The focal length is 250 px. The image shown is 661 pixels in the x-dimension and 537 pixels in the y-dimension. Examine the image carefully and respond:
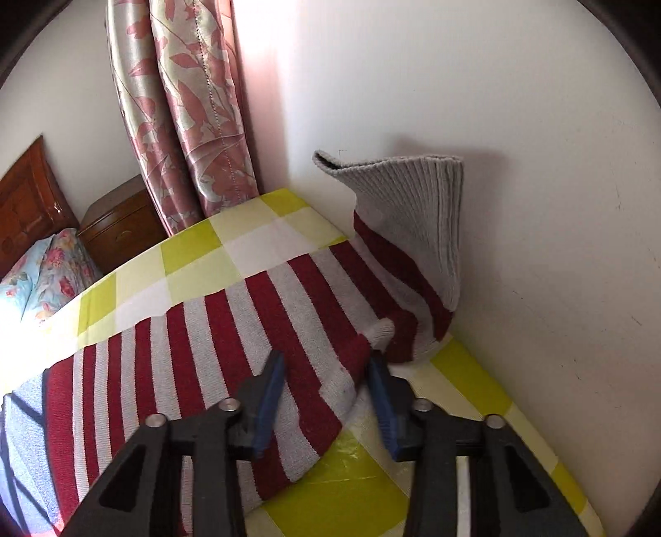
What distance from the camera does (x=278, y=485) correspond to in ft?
0.275

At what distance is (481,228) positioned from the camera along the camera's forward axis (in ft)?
0.296

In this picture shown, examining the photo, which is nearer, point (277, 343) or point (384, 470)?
point (384, 470)

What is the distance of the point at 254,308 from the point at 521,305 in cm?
13.8

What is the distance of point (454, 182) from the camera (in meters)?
0.077

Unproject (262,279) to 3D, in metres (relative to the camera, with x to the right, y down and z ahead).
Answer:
(-0.039, -0.004, 0.156)

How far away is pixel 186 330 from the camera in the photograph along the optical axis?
0.444 feet

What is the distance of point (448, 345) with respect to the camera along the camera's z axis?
12.7 centimetres

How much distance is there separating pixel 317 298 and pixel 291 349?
34 mm

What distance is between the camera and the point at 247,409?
76mm

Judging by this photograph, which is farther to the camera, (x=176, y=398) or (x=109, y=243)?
(x=109, y=243)

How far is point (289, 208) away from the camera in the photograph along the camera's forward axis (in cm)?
21.2

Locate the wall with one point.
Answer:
(537, 165)

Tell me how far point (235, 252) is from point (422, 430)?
0.545ft

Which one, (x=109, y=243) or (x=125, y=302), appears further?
(x=109, y=243)

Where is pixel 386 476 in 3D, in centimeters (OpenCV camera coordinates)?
(2.7, 8.3, 8.6)

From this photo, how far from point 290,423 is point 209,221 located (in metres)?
0.189

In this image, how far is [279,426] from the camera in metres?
0.100
